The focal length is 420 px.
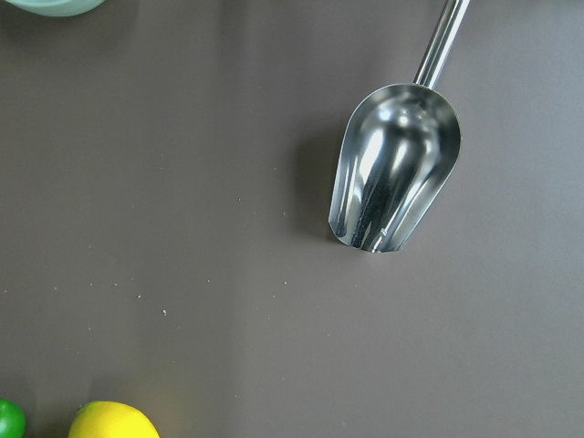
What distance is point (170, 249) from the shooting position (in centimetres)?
38.8

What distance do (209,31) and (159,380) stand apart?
0.326m

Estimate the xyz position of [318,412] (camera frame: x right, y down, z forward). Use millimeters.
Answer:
(23, 178, 384)

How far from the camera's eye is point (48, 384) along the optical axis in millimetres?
382

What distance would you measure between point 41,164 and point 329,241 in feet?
0.904

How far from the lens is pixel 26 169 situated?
389 millimetres

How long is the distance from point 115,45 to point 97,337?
0.271 metres

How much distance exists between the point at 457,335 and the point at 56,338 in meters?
0.367

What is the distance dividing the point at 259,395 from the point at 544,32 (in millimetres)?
431

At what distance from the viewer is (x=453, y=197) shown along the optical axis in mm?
391

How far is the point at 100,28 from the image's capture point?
394 millimetres

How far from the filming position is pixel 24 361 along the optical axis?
383 mm

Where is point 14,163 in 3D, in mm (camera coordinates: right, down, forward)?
(-258, -50, 389)

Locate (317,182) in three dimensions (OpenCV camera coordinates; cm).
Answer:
(2.2, -3.2, 39.1)

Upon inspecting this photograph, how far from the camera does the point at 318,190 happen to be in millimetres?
391

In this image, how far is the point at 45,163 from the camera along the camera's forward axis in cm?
38.9

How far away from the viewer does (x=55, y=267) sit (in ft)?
1.267

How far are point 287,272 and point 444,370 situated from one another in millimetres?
169
